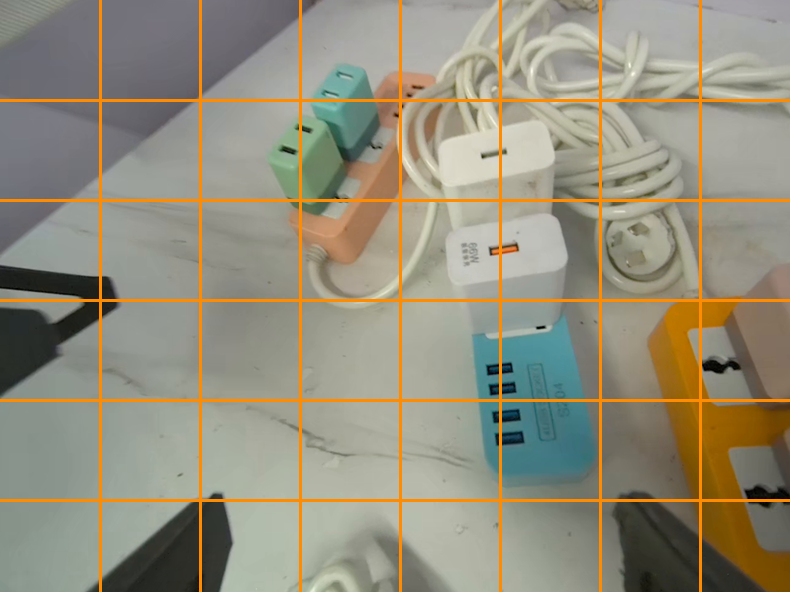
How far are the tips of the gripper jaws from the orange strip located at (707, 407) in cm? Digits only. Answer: 14.8
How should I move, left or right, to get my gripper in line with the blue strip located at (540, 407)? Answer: right
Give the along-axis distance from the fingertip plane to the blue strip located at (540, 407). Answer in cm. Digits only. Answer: 8.5
